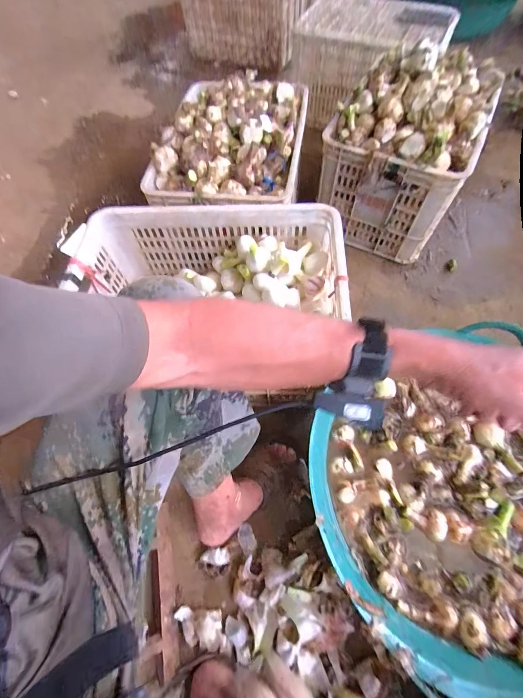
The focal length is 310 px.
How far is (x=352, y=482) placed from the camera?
556 millimetres

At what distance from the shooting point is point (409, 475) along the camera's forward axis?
1.802 feet

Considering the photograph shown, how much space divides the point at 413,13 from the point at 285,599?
1693mm

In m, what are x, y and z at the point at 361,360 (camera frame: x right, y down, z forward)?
(0.088, 0.010, 0.272)

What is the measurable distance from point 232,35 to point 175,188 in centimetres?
154.7

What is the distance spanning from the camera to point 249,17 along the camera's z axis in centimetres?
151.8

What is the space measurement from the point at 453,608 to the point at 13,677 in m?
0.553

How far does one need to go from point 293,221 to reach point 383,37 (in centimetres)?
89.5

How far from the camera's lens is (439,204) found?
74.9 cm

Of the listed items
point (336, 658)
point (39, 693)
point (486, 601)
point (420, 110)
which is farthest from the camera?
point (420, 110)

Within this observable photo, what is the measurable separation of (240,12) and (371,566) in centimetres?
225.7

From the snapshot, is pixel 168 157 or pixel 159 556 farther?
pixel 168 157

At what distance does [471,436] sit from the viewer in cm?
57.1

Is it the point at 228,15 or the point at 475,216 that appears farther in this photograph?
the point at 228,15

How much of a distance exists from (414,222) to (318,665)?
3.161 feet

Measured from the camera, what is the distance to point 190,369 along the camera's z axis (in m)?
0.256

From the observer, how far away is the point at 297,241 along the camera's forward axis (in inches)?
28.07

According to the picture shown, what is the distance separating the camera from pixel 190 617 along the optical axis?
0.547m

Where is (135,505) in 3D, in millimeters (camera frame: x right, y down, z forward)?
(-146, 181, 354)

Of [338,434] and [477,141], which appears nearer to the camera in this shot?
[338,434]

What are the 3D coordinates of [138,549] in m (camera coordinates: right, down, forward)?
(-0.145, 0.235, 0.360)

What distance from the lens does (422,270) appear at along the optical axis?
0.927m

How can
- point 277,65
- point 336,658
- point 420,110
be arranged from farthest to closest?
point 277,65, point 420,110, point 336,658
